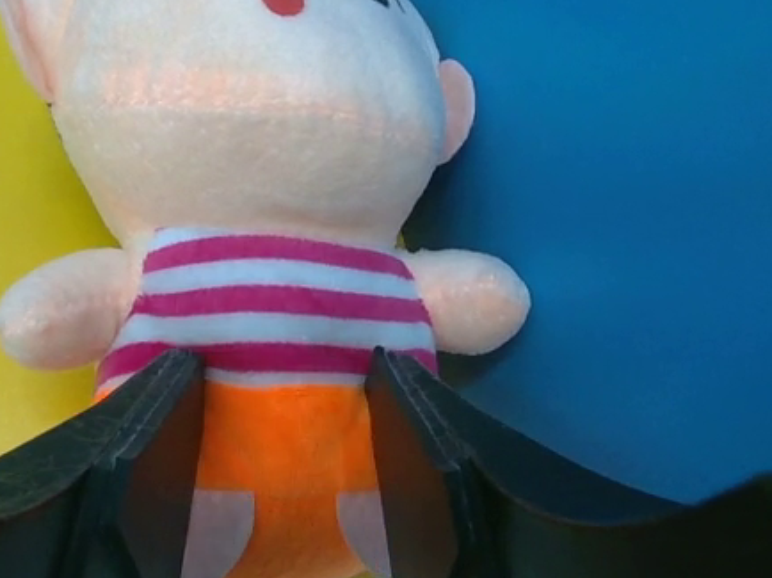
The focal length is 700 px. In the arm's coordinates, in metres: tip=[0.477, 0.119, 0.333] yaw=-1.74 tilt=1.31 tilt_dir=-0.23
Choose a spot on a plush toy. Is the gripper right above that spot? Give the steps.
Plush toy: pixel (260, 109)
Where the gripper would land: (272, 356)
Error right in the picture ~ -0.009 m
Error up in the picture ~ 0.044 m
Picture right, in the arm's axes = (cos(yaw), sin(yaw)) = (cos(-1.74), sin(-1.74)) = (-0.168, -0.986)
Picture up, in the arm's axes = (-sin(yaw), cos(yaw)) = (0.986, -0.168)
Move = error right * picture right + error up * picture up = -0.009 * (-0.168, -0.986) + 0.044 * (0.986, -0.168) = (0.045, 0.001) m
New position = tip + move = (0.477, 0.119) + (0.045, 0.001) = (0.522, 0.120) m
Distance to move = sqrt(0.045**2 + 0.001**2) = 0.045 m
Lined up (within 0.02 m)? 0.045 >= 0.02, so no
